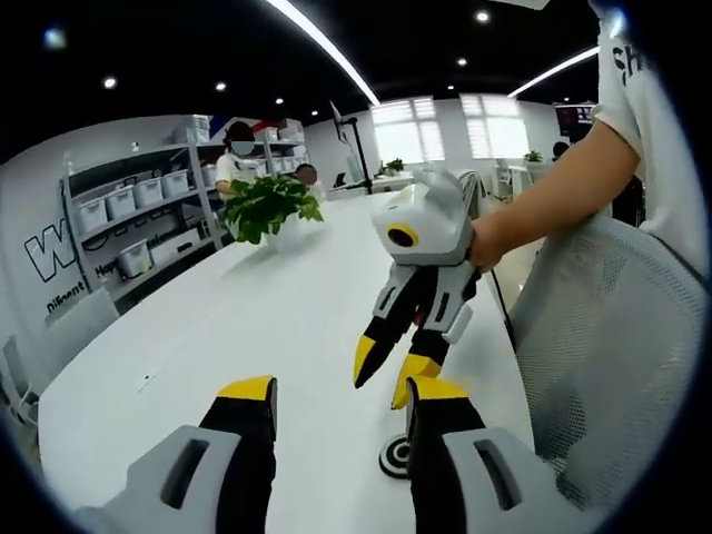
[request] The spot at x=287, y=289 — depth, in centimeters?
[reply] 53.7 centimeters
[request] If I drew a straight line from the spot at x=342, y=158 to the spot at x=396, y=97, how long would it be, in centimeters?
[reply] 216.2 centimeters
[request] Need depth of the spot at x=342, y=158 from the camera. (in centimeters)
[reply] 536.6 centimeters
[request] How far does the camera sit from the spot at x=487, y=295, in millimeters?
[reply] 356 millimeters
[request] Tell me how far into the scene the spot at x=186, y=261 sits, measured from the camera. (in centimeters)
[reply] 223.4 centimeters
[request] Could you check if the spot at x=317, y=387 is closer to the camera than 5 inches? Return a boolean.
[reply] false
